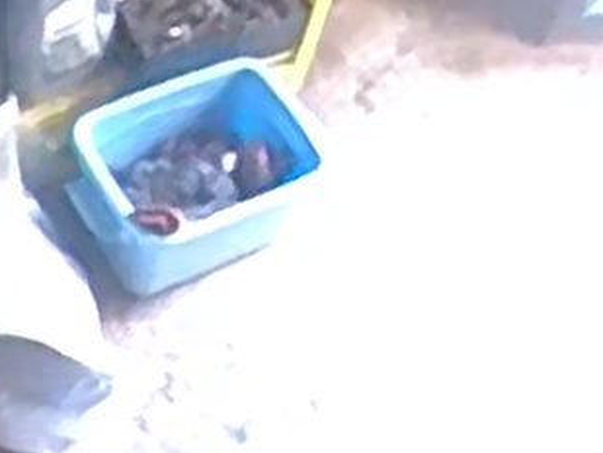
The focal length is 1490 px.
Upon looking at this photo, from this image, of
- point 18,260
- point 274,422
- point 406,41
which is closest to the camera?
point 18,260

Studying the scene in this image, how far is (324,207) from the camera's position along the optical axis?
1856 mm

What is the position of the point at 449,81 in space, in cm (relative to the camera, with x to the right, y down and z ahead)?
(19.5, -19.2, 201.4)

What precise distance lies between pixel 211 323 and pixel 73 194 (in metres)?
0.221

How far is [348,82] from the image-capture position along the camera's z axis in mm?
1982

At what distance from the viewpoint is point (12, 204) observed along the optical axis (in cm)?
153.5

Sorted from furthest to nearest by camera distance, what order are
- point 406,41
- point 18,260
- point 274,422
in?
point 406,41 > point 274,422 > point 18,260

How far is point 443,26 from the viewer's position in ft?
6.675

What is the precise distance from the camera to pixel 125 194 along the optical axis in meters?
1.698

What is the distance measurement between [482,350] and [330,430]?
0.783 ft

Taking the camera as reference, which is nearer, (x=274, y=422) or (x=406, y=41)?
(x=274, y=422)

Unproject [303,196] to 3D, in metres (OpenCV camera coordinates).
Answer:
(0.002, -0.037, 1.845)

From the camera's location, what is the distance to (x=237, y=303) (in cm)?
175.5

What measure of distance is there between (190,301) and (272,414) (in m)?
0.163

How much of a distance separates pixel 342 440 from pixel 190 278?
0.851 feet

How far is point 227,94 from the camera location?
5.698 ft

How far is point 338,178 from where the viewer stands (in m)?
1.887

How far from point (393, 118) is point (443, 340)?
12.60 inches

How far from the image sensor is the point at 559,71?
2033 millimetres

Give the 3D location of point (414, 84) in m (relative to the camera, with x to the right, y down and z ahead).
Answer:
(0.148, -0.187, 2.007)

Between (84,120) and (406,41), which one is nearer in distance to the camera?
(84,120)

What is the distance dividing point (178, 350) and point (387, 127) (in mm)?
454

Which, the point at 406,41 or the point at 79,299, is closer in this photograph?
the point at 79,299
